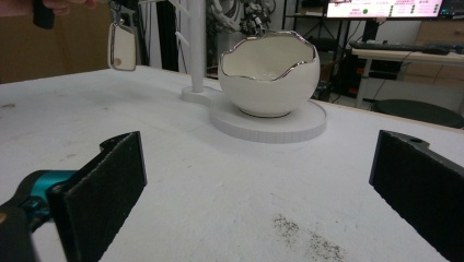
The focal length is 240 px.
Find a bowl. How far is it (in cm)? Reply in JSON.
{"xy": [269, 68], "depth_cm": 36.2}
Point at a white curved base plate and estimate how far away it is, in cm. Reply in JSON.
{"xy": [292, 128], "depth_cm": 28.8}
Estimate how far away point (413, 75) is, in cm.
169.5
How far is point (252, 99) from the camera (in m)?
0.290
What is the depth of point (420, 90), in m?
1.534
